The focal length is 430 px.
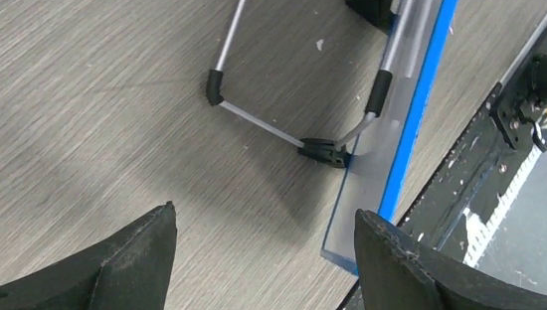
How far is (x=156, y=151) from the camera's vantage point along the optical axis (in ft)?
1.008

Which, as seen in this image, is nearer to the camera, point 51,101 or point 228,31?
point 51,101

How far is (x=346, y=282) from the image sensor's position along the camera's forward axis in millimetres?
402

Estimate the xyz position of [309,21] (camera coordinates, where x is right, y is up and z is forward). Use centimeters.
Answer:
(3.2, 11.6, 37.6)

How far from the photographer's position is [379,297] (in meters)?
0.111

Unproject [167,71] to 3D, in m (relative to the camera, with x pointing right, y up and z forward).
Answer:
(-0.076, 0.060, 0.310)

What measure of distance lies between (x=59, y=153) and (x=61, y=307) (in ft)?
0.766

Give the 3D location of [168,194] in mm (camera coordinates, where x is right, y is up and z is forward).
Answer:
(-76, -29, 312)

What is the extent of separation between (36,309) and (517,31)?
24.36 inches

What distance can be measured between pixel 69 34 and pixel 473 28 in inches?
16.88

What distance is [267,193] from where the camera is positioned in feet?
1.168

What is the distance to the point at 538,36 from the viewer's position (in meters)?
0.567

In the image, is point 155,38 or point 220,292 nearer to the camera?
point 155,38

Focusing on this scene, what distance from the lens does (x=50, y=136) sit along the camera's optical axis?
0.889 feet

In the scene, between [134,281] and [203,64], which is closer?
[134,281]

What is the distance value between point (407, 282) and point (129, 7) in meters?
0.274

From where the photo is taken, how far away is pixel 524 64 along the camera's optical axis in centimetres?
54.1

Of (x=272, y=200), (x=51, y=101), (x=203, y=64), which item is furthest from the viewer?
(x=272, y=200)

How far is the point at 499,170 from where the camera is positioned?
525 mm

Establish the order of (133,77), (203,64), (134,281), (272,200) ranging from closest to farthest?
(134,281) < (133,77) < (203,64) < (272,200)

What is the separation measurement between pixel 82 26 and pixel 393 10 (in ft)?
0.865

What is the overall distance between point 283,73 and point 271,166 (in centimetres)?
7.9

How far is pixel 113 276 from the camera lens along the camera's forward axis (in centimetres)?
8.9
